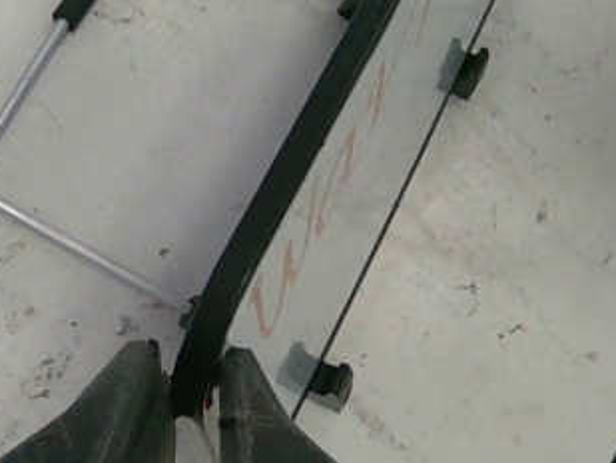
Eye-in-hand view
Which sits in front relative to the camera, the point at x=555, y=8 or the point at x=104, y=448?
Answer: The point at x=104, y=448.
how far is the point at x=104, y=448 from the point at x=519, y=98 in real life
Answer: About 37.1 centimetres.
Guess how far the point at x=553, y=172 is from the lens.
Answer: About 43.2 centimetres.
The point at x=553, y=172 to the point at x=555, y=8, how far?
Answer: About 8.6 centimetres.
